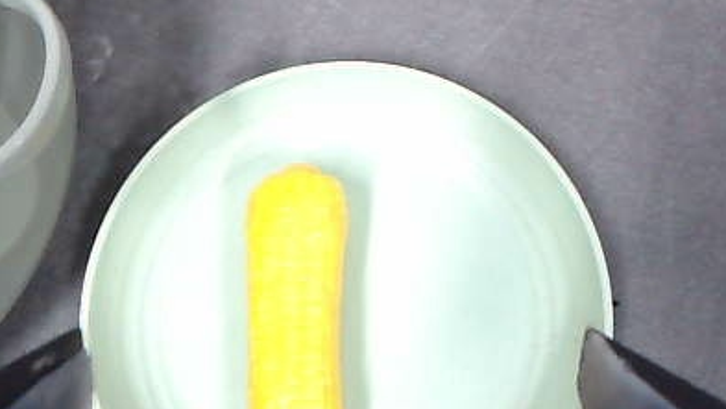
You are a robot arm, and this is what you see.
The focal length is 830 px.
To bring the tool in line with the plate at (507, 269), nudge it right.
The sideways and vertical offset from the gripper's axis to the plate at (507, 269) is 7 centimeters right and 8 centimeters down.
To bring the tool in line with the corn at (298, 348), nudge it left.
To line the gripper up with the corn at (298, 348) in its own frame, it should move 1 centimeter left and 9 centimeters down.
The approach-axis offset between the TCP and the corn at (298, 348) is 14 centimeters.
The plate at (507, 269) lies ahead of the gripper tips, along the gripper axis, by 19 centimeters.
